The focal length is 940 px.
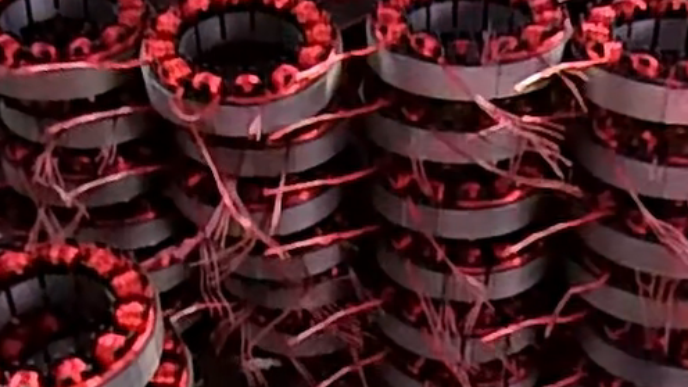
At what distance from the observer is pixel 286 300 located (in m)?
0.472

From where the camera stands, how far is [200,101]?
381 mm

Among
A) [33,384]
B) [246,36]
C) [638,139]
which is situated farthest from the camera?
[246,36]

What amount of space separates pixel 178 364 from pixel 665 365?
0.216 m

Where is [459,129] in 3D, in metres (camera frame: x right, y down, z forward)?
(0.049, -0.027, 0.406)

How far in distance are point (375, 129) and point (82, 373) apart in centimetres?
16.9

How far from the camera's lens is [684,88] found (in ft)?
1.211

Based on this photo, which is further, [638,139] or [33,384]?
[638,139]

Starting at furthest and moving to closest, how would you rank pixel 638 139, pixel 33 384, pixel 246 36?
pixel 246 36 → pixel 638 139 → pixel 33 384

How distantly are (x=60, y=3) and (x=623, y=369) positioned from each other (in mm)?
319

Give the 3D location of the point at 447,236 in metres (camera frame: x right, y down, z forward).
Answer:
(0.046, 0.019, 0.428)

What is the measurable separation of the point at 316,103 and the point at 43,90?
12.2 cm

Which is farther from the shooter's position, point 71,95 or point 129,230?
point 129,230

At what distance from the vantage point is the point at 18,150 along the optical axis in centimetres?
45.3

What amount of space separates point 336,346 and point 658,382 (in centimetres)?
15.2

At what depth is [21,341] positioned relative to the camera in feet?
1.284

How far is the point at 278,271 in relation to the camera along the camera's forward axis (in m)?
0.458

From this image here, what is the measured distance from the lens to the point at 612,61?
38.5 cm

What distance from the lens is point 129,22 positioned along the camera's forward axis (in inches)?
16.53

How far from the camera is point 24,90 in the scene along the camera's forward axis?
405 millimetres

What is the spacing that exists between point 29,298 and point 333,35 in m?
0.170

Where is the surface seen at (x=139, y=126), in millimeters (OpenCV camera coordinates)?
(-99, -32, 449)
